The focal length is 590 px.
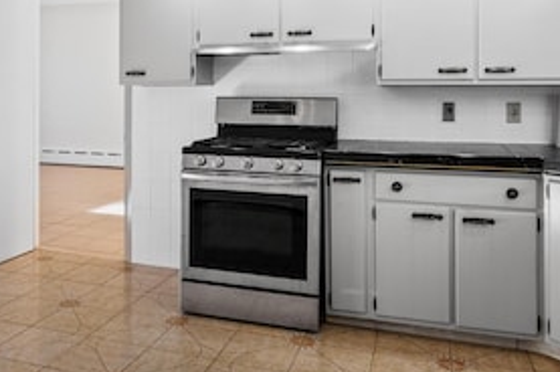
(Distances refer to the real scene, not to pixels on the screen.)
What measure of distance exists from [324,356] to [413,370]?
399 mm

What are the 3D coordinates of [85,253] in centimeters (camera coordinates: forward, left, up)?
(450, 150, -51)

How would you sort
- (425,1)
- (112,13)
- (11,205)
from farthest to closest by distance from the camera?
1. (112,13)
2. (11,205)
3. (425,1)

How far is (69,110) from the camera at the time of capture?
29.3 feet

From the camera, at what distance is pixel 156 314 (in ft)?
11.2

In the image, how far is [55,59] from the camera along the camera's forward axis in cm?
886

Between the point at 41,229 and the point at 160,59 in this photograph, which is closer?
the point at 160,59

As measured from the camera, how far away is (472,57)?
3241mm

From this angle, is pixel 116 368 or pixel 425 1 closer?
pixel 116 368

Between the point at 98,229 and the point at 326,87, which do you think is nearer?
the point at 326,87

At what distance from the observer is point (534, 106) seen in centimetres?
353

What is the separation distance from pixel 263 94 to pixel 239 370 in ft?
5.81

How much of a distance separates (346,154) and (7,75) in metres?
2.52

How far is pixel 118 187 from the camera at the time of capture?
726 cm

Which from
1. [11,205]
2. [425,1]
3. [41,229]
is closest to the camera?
[425,1]

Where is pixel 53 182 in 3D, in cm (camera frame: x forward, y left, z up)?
(753, 299, 5)

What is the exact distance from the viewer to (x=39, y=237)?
4886 mm

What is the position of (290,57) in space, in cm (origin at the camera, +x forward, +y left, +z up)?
(377, -5, 84)

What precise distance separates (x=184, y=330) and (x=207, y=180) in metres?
0.80

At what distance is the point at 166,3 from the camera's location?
354 cm

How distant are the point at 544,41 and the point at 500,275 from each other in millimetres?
1200

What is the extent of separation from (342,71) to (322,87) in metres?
0.16

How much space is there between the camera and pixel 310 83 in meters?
3.77
